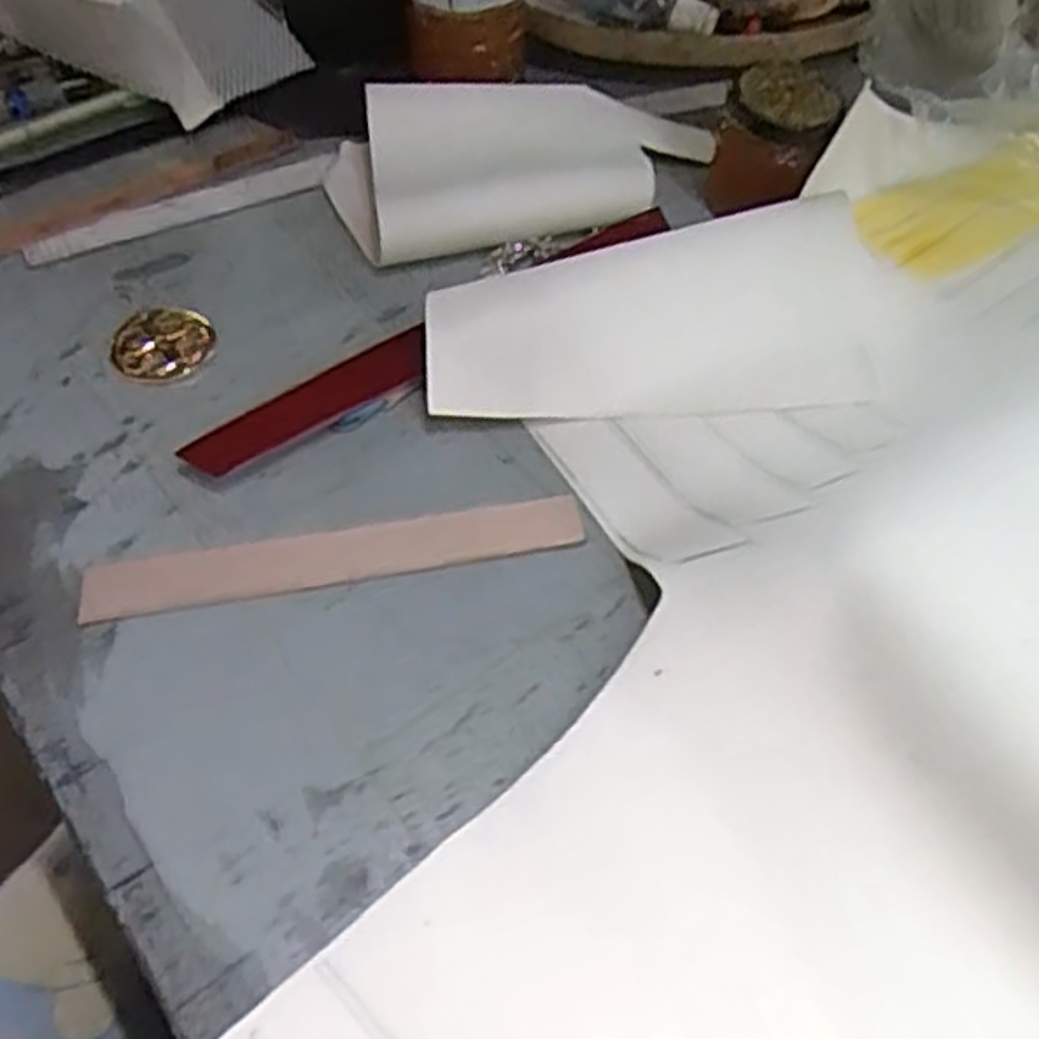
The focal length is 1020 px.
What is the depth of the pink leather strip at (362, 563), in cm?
40.7
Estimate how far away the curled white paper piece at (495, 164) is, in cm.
54.9
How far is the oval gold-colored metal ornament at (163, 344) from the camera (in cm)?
47.2
